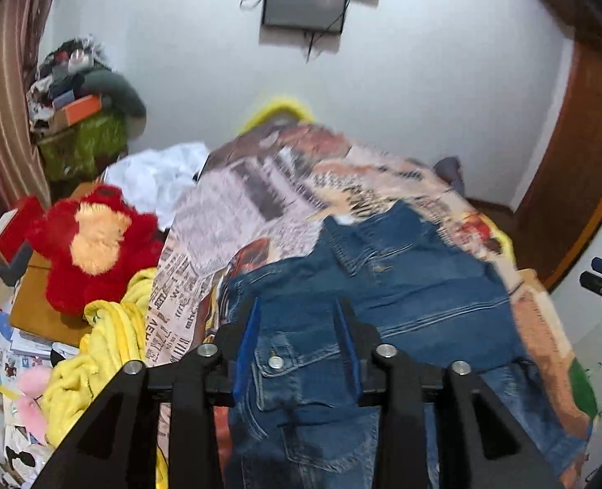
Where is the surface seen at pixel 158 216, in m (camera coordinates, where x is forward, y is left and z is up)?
(0.495, 0.311, 0.060)

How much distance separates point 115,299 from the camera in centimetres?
34.7

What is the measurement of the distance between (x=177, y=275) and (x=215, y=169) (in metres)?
0.293

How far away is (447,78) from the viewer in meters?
1.118

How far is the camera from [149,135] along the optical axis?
1315mm

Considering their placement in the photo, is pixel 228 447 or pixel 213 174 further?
pixel 213 174

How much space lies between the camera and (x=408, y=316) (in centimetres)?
32.0

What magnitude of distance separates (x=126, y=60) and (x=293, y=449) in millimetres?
1810

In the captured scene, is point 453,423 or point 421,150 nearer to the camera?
point 453,423

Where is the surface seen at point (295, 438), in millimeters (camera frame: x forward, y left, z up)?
(232, 5, -225)

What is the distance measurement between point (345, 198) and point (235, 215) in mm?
235

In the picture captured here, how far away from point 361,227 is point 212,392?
1.283ft

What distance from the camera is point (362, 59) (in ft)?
3.574

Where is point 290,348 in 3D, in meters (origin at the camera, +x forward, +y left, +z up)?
(0.294, 0.013, -0.128)

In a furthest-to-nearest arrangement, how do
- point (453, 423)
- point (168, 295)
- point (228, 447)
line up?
1. point (168, 295)
2. point (228, 447)
3. point (453, 423)

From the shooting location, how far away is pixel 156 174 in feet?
2.036

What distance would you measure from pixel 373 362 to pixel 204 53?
5.005 feet

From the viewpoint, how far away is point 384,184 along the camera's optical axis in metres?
0.609

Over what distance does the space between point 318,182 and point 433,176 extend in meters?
0.424

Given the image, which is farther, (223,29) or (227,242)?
(223,29)

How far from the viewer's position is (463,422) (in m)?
0.045

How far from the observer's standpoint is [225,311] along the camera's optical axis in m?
0.325

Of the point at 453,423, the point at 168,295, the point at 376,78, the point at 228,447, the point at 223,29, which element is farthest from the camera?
the point at 376,78
